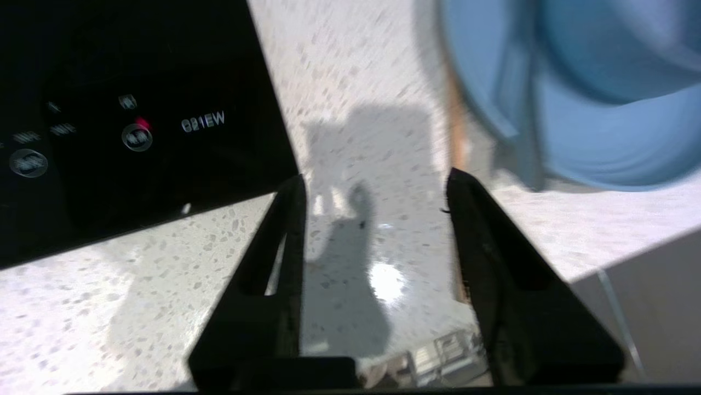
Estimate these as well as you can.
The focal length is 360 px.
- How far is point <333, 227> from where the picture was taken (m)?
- 0.177 meters
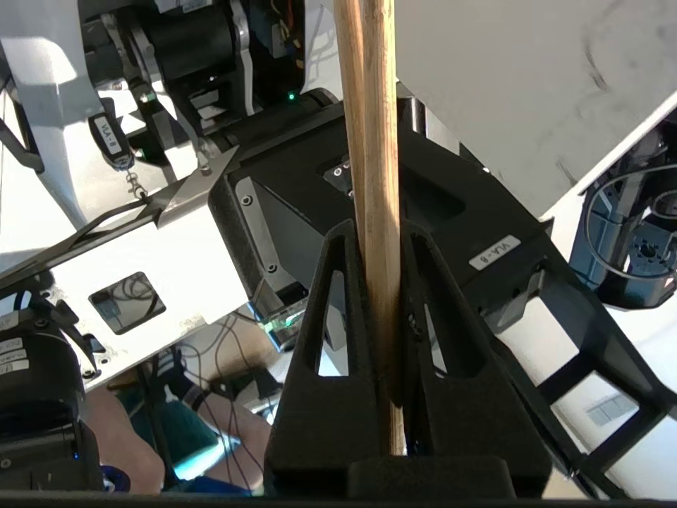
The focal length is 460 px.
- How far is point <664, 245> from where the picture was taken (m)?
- 0.510 meters
